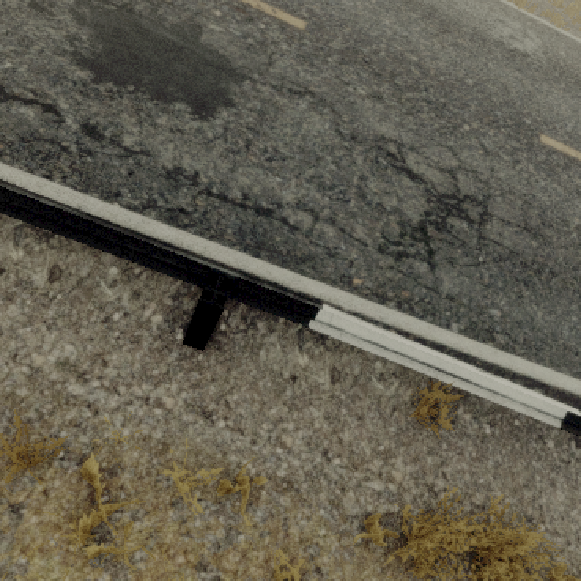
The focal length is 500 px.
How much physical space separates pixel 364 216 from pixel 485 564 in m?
3.39

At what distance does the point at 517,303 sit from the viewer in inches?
212

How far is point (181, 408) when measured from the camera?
388cm

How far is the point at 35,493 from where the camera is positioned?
10.7ft

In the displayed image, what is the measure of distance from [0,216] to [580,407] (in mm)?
5691

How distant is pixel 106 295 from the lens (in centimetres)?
415

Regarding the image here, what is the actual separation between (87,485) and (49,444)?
1.29 feet

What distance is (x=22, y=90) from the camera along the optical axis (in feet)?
15.5

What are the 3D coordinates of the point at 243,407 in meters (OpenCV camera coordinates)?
(-0.38, 0.96, 4.04)

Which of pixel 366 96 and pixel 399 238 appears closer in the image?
pixel 399 238

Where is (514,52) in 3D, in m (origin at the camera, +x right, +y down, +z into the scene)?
(3.48, -3.65, 8.13)

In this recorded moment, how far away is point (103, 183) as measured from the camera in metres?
4.52

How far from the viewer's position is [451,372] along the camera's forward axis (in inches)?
162

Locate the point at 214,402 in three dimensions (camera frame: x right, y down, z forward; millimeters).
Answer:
(-603, 911, 3982)

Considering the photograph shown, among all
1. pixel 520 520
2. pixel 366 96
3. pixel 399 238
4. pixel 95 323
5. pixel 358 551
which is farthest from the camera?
pixel 366 96

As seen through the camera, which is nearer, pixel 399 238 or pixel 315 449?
pixel 315 449

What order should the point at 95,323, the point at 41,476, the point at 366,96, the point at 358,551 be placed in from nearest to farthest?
the point at 41,476
the point at 358,551
the point at 95,323
the point at 366,96

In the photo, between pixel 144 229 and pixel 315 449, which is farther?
pixel 144 229

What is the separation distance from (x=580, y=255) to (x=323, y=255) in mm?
3369

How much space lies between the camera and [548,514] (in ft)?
14.5

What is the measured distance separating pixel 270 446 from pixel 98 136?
10.4 ft

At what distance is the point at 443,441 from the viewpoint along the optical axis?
4.45 meters

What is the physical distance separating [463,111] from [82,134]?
15.5ft
